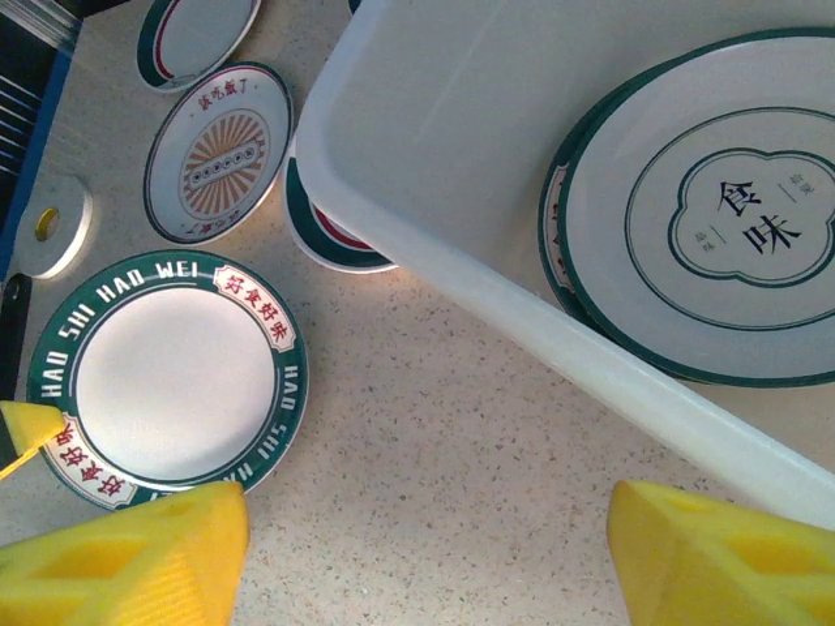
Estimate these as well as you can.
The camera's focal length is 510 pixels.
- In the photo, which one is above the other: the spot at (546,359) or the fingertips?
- In the photo, the spot at (546,359) is above the fingertips.
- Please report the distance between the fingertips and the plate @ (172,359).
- Around 335 millimeters to the plate @ (172,359).
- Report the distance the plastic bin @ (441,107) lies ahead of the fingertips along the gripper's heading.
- Around 169 millimeters forward.
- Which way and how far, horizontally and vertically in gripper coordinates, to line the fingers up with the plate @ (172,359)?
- It's 184 millimeters left and 120 millimeters down in the gripper's frame.
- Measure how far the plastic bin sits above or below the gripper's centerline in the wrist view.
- A correction of 57 millimeters up.
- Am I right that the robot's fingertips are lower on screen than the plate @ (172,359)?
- Yes.
